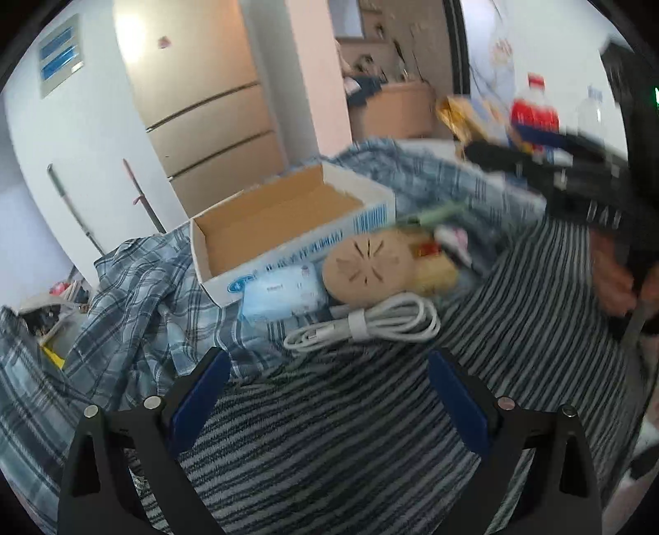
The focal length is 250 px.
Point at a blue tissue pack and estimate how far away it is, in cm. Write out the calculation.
Location: (293, 290)
Edge pixels: (275, 270), (287, 318)
Size in pixels = sqrt((287 - 275)**2 + (318 - 270)**2) = 49 px
Physical size ~ 4.7 cm
Distance = focal length * physical size / size in pixels = 250 * 4.7 / 49 = 24.0 cm
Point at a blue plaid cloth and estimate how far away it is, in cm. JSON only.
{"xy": [152, 324], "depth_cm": 24.0}
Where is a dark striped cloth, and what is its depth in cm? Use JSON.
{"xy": [344, 441], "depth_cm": 12.5}
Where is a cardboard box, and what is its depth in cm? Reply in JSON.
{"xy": [284, 222], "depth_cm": 36.0}
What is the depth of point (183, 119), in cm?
74.6
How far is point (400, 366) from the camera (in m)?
0.16
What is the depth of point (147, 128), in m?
0.68
